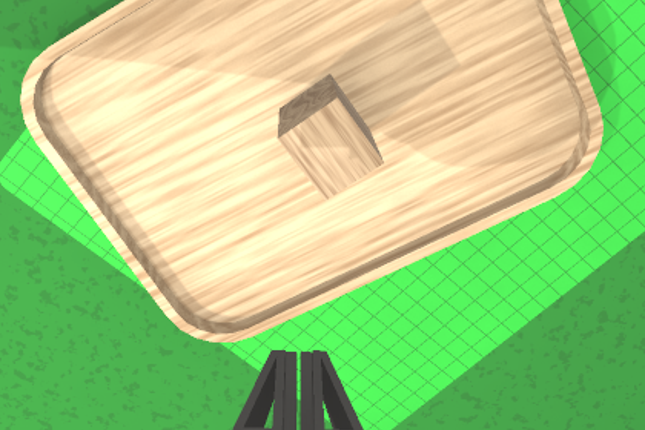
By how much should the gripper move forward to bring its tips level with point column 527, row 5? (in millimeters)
approximately 172 millimeters
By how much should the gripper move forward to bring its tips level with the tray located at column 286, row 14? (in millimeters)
approximately 170 millimeters
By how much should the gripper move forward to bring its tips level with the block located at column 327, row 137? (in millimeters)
approximately 125 millimeters
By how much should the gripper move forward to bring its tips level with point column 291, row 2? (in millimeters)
approximately 170 millimeters
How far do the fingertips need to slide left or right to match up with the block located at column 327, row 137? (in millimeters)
right by 12 millimeters
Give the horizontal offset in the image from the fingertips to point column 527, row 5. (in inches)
right by 4.1 inches
